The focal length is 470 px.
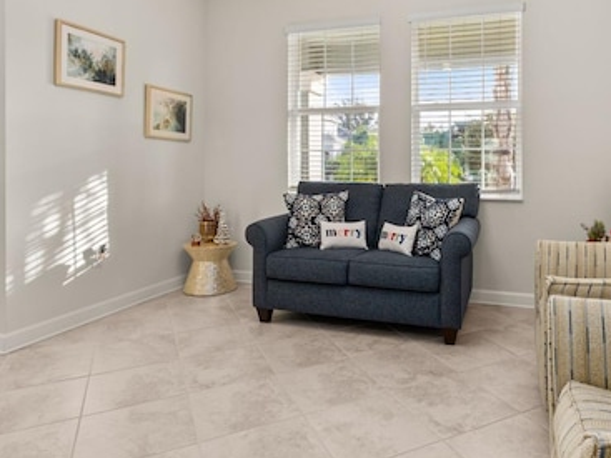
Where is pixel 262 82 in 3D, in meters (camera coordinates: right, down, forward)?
(-0.38, -1.38, 4.42)

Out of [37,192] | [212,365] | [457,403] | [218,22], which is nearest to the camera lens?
[457,403]

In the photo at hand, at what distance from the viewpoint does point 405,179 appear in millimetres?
3883

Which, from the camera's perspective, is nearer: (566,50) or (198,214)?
(566,50)

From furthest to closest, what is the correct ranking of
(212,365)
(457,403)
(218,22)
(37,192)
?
(218,22), (37,192), (212,365), (457,403)

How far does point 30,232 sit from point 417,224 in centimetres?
250

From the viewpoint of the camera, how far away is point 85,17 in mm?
3471

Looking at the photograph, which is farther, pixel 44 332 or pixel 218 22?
pixel 218 22

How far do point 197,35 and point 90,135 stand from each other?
1564mm

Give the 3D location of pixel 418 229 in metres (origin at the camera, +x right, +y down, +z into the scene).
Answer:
(0.80, -0.01, 3.25)

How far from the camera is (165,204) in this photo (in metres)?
4.34

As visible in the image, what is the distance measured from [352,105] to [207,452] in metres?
2.94

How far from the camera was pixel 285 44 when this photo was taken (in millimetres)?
4268

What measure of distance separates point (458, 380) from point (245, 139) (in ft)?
9.85

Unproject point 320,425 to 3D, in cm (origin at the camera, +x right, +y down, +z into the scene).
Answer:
(8, 81, 209)

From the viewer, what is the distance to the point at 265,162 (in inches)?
176

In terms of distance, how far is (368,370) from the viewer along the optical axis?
261 centimetres

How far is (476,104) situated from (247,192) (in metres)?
2.25

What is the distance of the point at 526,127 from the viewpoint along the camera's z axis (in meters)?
3.43

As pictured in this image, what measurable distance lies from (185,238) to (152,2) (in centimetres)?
208

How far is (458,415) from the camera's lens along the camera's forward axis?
6.84 ft

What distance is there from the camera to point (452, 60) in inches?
142

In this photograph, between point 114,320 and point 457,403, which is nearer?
point 457,403
